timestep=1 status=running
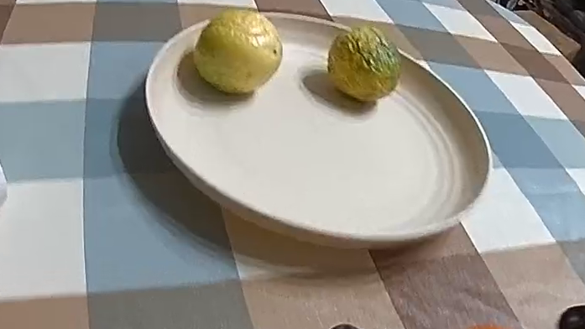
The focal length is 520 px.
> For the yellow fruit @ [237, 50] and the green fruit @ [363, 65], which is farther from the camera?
the green fruit
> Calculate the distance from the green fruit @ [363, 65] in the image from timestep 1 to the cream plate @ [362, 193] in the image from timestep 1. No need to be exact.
97 mm
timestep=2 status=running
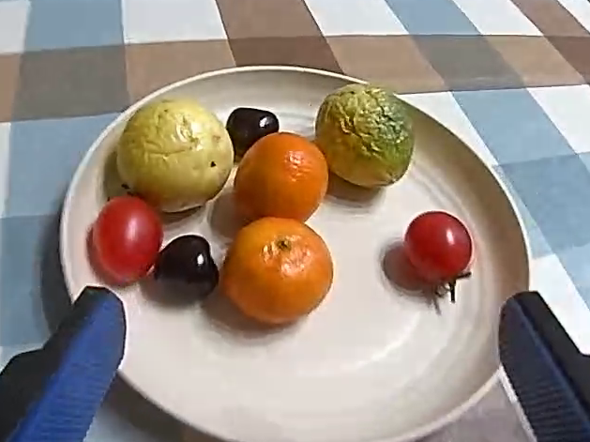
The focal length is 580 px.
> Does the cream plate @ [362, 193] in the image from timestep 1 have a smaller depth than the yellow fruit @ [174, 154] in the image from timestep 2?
no
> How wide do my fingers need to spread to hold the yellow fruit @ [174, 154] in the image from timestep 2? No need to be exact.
54 mm
